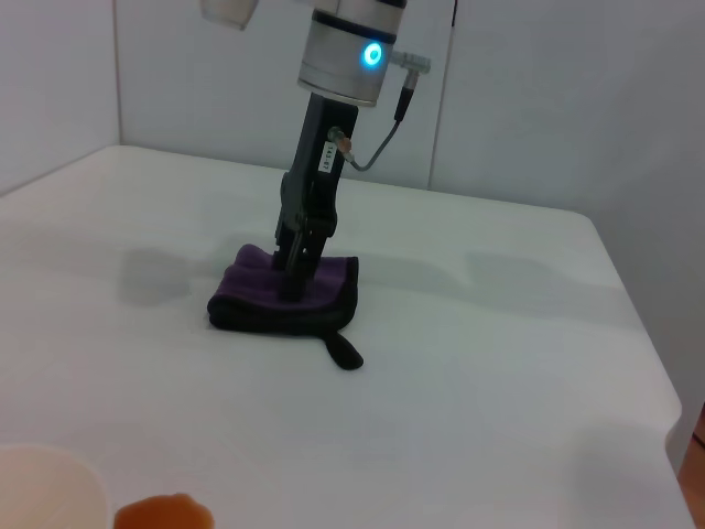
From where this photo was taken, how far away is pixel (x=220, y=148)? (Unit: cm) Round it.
85 centimetres
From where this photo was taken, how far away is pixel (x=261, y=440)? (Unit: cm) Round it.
38 centimetres
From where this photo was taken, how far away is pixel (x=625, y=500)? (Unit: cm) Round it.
36 centimetres
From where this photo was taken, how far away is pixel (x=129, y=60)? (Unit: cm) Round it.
82 centimetres
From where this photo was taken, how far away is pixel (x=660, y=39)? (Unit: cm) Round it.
72 centimetres
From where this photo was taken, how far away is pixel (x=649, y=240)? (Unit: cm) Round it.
81 centimetres
